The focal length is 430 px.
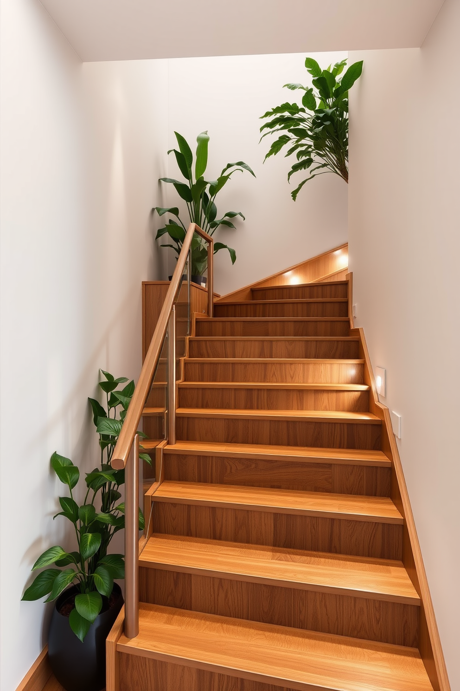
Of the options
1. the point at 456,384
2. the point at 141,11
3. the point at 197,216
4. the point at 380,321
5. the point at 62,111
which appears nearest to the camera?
the point at 456,384

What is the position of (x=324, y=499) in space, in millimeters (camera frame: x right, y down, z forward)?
(440, 715, 2012)

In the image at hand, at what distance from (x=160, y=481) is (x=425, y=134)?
1.92 metres

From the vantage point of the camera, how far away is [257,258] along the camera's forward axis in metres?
4.76

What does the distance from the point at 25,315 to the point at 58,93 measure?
1.05 metres

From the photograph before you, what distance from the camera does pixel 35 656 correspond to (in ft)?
5.64

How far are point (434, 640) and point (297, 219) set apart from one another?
3.99 metres

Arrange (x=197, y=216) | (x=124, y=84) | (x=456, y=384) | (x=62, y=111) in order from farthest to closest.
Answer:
1. (x=197, y=216)
2. (x=124, y=84)
3. (x=62, y=111)
4. (x=456, y=384)

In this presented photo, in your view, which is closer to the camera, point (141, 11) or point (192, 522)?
point (141, 11)

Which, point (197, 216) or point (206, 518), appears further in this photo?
point (197, 216)

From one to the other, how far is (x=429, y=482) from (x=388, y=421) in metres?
0.58

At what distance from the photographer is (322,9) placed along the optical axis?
5.40 feet

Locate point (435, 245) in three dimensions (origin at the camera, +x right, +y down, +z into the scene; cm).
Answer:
(73, -35, 154)

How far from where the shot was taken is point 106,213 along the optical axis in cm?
264

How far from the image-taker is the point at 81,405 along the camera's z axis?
2.23m

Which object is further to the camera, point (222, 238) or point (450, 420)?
point (222, 238)

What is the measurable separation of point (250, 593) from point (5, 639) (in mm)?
890

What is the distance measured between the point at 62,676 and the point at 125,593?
0.44 m

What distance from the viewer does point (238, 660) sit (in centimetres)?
149

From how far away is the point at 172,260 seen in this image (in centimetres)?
456

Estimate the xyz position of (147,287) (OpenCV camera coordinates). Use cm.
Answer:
(-66, -46, 347)

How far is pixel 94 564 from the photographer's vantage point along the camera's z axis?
6.17ft

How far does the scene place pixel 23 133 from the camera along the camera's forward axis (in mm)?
1625
